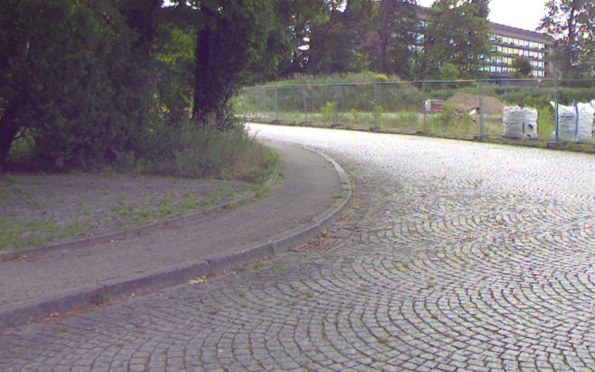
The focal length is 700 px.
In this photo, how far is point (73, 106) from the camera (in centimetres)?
1274

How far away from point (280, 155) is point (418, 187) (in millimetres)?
5173

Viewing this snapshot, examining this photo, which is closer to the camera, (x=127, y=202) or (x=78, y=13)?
(x=127, y=202)

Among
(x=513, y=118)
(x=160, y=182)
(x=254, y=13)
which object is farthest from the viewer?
(x=513, y=118)

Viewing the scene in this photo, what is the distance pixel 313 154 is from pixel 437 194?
605 cm

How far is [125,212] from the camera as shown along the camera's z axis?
8371 millimetres

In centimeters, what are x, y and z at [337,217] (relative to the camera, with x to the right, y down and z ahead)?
(53, 38, 942)

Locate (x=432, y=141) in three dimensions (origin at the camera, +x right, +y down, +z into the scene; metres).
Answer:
(4.02, -1.28, 20.90)

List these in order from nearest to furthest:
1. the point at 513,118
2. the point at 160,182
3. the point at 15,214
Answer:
the point at 15,214
the point at 160,182
the point at 513,118

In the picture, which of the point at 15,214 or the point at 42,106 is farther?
the point at 42,106

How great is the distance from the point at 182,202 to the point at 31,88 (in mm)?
4723

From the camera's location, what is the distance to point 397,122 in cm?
2971

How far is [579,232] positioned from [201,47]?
14.4 metres

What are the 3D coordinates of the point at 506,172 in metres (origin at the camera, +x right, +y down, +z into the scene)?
(4.02, -0.26, 13.51)

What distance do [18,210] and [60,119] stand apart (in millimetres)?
3942

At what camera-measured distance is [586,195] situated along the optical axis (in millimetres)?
10886

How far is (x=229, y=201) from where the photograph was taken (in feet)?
31.4

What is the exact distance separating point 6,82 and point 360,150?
9628mm

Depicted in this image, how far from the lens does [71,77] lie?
1184 cm

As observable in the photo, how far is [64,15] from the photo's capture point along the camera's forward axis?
1171 cm

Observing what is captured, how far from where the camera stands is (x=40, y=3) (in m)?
11.4

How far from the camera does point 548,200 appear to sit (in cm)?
1032

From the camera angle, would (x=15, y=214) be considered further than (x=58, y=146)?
No
